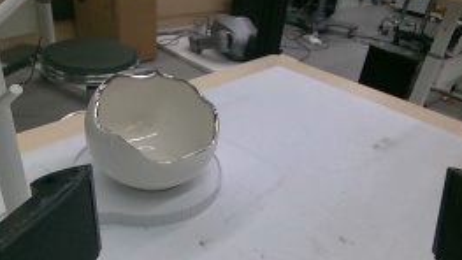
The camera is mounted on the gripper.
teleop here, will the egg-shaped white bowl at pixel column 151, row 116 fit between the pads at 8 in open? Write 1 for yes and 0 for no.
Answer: 1
